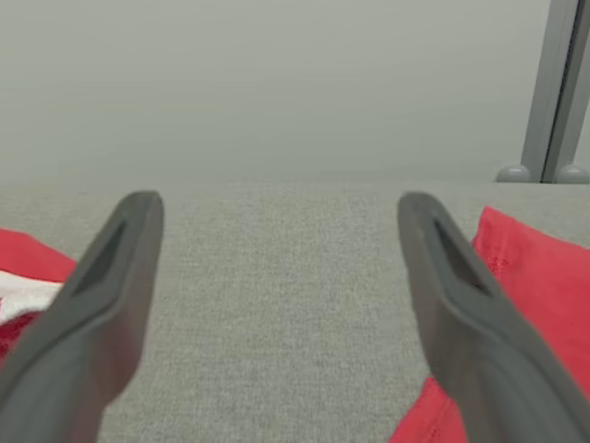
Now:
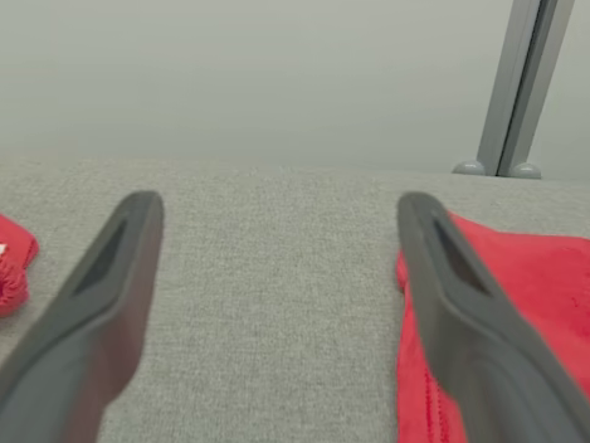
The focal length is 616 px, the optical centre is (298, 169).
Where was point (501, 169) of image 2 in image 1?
[546, 174]
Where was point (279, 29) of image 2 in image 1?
[313, 44]
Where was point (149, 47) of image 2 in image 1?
[184, 69]
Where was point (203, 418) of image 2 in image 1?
out of view
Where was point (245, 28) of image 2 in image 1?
[279, 45]
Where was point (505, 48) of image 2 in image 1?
[543, 49]
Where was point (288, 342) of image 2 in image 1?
[352, 372]
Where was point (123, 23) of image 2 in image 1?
[158, 47]
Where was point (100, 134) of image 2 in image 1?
[139, 157]
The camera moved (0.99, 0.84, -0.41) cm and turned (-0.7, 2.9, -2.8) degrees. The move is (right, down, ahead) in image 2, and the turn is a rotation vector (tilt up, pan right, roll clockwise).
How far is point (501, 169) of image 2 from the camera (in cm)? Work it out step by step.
Same point in image 1: (546, 174)
Lens distortion: small
With the camera's turn undone = (546, 174) rotated by (0.7, -2.9, 2.8) degrees = (510, 178)
Shift in x = 510 - 501 = 9 px, too small to triangulate
Depth by eye ≈ 78.0 cm
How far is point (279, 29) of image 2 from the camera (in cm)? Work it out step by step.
Same point in image 1: (313, 44)
Lens distortion: small
With the camera's turn undone = (313, 44) rotated by (0.7, -2.9, 2.8) degrees = (288, 36)
Shift in x = 288 - 279 = 9 px, too small to triangulate
Depth by eye ≈ 69.0 cm
